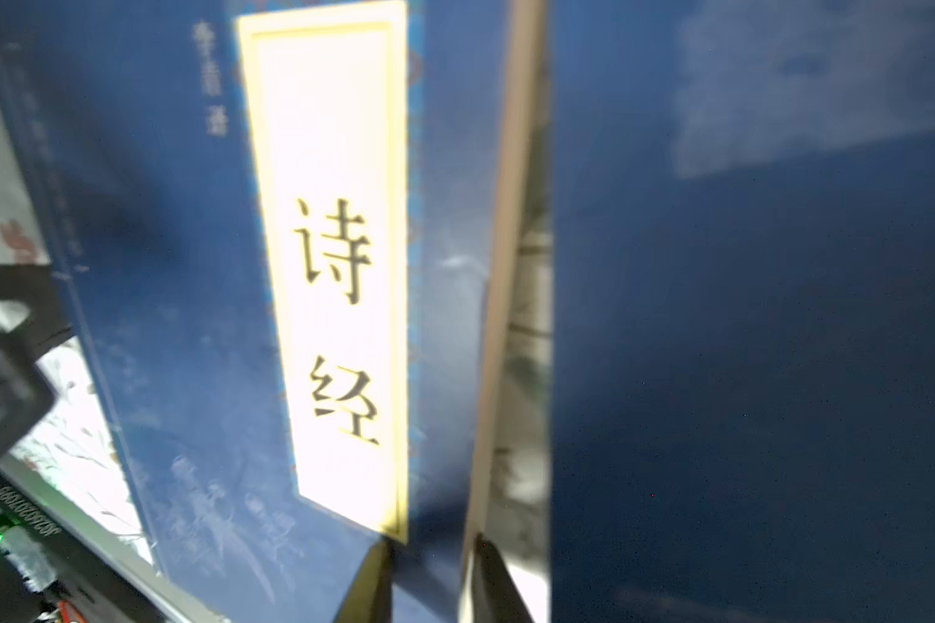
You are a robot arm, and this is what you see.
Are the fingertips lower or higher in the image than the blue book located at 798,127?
lower
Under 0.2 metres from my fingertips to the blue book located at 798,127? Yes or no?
yes
